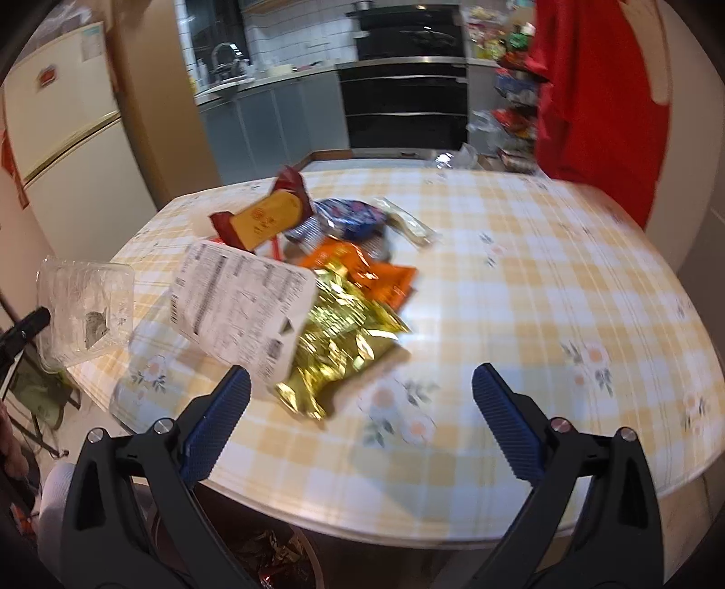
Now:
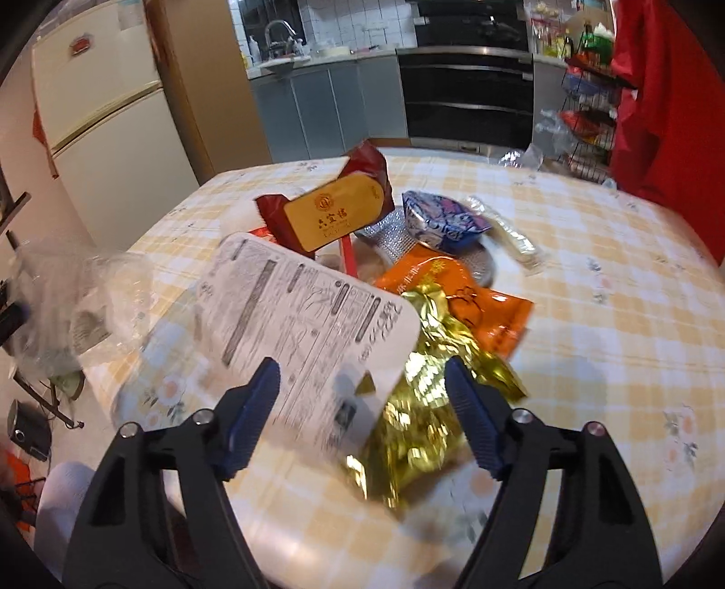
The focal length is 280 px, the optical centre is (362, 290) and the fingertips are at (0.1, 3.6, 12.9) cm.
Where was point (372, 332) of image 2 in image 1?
[289, 293]
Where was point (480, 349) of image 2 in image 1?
[370, 301]
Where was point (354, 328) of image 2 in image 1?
[277, 292]
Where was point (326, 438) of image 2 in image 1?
[265, 371]
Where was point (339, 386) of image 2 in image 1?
[270, 331]
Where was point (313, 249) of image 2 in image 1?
[252, 248]
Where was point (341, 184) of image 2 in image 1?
[269, 200]
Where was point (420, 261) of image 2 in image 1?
[328, 248]
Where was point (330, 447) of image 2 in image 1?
[268, 377]
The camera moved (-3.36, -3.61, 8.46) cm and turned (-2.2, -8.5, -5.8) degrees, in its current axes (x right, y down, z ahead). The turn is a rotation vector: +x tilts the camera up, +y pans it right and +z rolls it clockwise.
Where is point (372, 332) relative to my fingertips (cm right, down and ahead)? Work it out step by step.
In image 1: (289, 293)
Lens distortion: small
Corrected for the turn = (289, 293) rotated by (2.2, 8.5, 5.8) degrees = (333, 277)
Shift in y = 277 - 332 = -55 px
Pixels from centre = 277 - 290 = -13 px
Depth = (focal length * move down - pixels from centre * move ahead) / shift = (280 * (-3.61) - (-13) * 8.46) / (-55) = (-1010.8 - (-109.98)) / (-55) = -900.82 / (-55) = 16.4 cm
Right of the camera = (x - centre x) * depth / focal length = (372 - 362) * 16.4 / 280 = 0.6 cm
Down from the camera = (y - centre y) * depth / focal length = (332 - 290) * 16.4 / 280 = 2.5 cm
Offset = (right, down, depth) - fingertips = (0.6, 2.5, 16.4) - (0.1, 3.6, 12.9) = (0.5, -1.1, 3.5) cm
Between the fingers? no
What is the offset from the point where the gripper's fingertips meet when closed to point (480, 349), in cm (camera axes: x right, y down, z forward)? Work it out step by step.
In image 1: (370, 301)
Lens distortion: too large to triangulate
Depth by eye ~ 16.9 cm
Right of the camera ~ 7.7 cm
Down from the camera ~ 3.9 cm
Offset = (right, down, depth) - fingertips = (7.7, 3.9, 16.9) - (0.1, 3.6, 12.9) = (7.6, 0.3, 4.0) cm
Between the fingers? no
